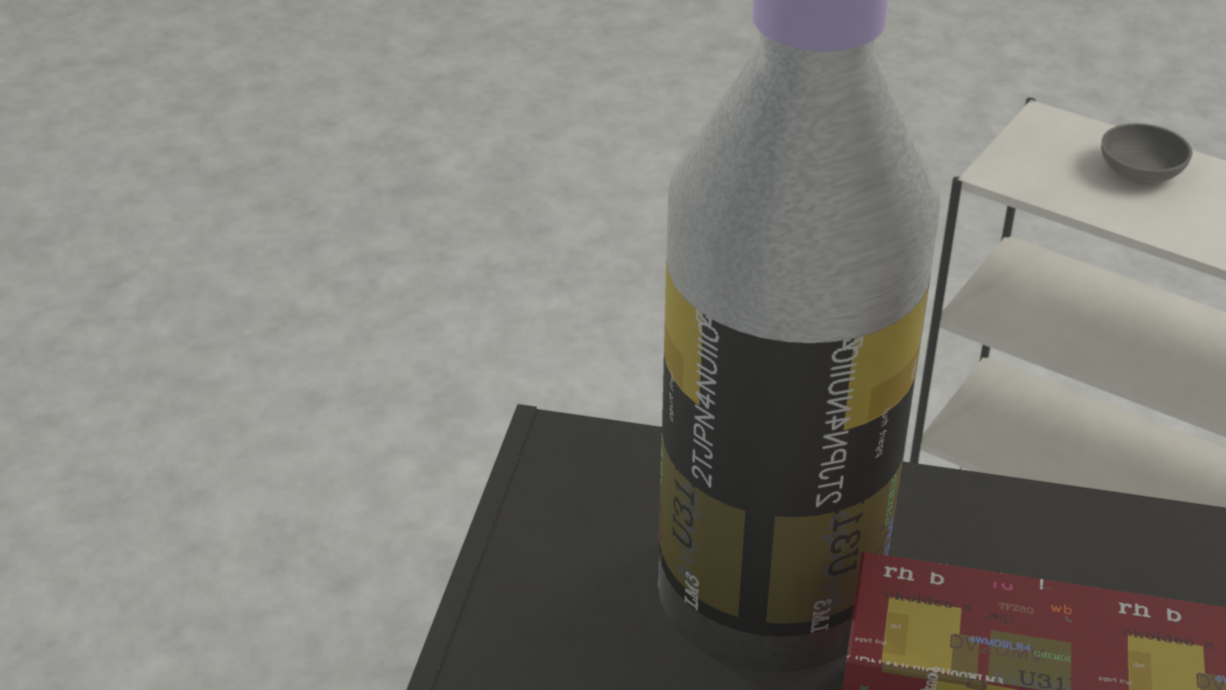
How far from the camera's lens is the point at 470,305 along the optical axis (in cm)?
281.3

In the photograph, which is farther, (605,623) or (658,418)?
(658,418)

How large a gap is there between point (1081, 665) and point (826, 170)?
140mm

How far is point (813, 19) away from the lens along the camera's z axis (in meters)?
0.367

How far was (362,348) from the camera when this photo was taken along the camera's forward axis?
2726 mm

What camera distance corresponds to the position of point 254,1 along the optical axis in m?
3.625

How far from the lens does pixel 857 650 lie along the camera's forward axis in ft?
1.382

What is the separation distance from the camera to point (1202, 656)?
0.420m

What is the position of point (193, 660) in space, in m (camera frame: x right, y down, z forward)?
(-0.551, 0.414, 2.228)

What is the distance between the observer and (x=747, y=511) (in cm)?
43.9

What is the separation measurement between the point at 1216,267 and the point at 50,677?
153.3cm

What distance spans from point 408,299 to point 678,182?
8.013ft

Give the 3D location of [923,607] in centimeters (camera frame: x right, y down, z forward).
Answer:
(7.9, 6.7, 43.2)

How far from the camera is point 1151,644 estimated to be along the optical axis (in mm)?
423

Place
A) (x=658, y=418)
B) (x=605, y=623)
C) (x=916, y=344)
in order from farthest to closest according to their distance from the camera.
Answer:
1. (x=658, y=418)
2. (x=605, y=623)
3. (x=916, y=344)

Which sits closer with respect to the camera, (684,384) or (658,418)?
(684,384)

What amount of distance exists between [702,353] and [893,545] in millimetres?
130

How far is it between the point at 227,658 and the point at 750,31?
185.3cm

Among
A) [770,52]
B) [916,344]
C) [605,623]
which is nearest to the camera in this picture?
[770,52]

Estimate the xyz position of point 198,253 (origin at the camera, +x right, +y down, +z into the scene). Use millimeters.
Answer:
(-713, -157, 2924)

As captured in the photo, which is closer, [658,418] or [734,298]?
[734,298]

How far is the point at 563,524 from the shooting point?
0.521 meters

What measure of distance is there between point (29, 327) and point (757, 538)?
2526mm
